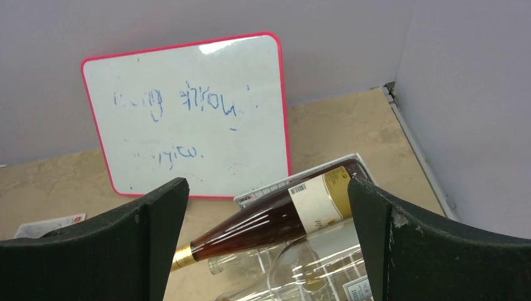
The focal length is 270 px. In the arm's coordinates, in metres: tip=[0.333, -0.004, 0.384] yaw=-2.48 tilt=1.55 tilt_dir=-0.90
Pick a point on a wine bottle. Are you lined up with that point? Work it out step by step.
Wine bottle: at (317, 272)
Spot straight below the gripper: (307, 277)
Gap right in the image ≈ 0.012 m
Gap up in the image ≈ 0.004 m
Image right, in the arm's axes = (cos(yaw), sin(yaw)) = (cos(-2.48), sin(-2.48)) = (-0.789, -0.614)
Image up, in the arm's axes = (-sin(yaw), cos(yaw)) = (0.614, -0.789)
Move = gap right · image right + gap up · image up = 0.012 · (-0.789, -0.614) + 0.004 · (0.614, -0.789) = (-0.007, -0.011) m
New position = tip + move = (0.333, -0.004) + (-0.007, -0.011) = (0.326, -0.015) m
Length of the move = √((-0.007)² + (-0.011)²) = 0.013 m
Lined up (within 0.02 m)? 0.013 < 0.02, so yes
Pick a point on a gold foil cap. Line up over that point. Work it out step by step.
Gold foil cap: at (183, 257)
Spot straight below the gripper: (307, 277)
Gap right in the image ≈ -0.171 m
Gap up in the image ≈ 0.037 m
Image right, in the arm's axes = (cos(yaw), sin(yaw)) = (cos(-2.48), sin(-2.48)) = (-0.789, -0.614)
Image up, in the arm's axes = (-sin(yaw), cos(yaw)) = (0.614, -0.789)
Move = gap right · image right + gap up · image up = -0.171 · (-0.789, -0.614) + 0.037 · (0.614, -0.789) = (0.158, 0.076) m
New position = tip + move = (0.333, -0.004) + (0.158, 0.076) = (0.491, 0.072) m
Length of the move = √(0.158² + 0.076²) = 0.175 m
Already lined up (within 0.02 m)? 0.175 ≥ 0.02, so no
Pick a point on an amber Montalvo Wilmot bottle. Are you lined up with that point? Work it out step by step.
Amber Montalvo Wilmot bottle: at (307, 206)
Spot straight below the gripper: (307, 277)
Gap right in the image ≈ 0.007 m
Gap up in the image ≈ 0.081 m
Image right, in the arm's axes = (cos(yaw), sin(yaw)) = (cos(-2.48), sin(-2.48)) = (-0.789, -0.614)
Image up, in the arm's axes = (-sin(yaw), cos(yaw)) = (0.614, -0.789)
Move = gap right · image right + gap up · image up = 0.007 · (-0.789, -0.614) + 0.081 · (0.614, -0.789) = (0.044, -0.068) m
New position = tip + move = (0.333, -0.004) + (0.044, -0.068) = (0.377, -0.072) m
Length of the move = √(0.044² + (-0.068)²) = 0.081 m
Lined up (within 0.02 m)? 0.081 ≥ 0.02, so no
